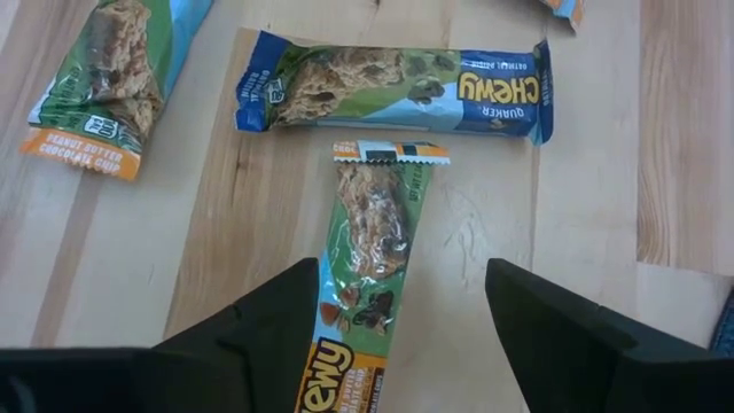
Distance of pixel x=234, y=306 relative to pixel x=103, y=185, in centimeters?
Measured point to point, pixel x=103, y=185 and pixel x=234, y=306 are 10.5 cm apart.

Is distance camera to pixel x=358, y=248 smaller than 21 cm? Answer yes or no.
Yes.

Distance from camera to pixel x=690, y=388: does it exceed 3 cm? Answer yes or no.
Yes.

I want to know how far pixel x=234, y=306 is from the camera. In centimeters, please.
From where the picture was taken, pixel x=234, y=306 is about 7.4 cm away.

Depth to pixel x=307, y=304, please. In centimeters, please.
From the lens, pixel x=307, y=304 is about 9.2 cm away.

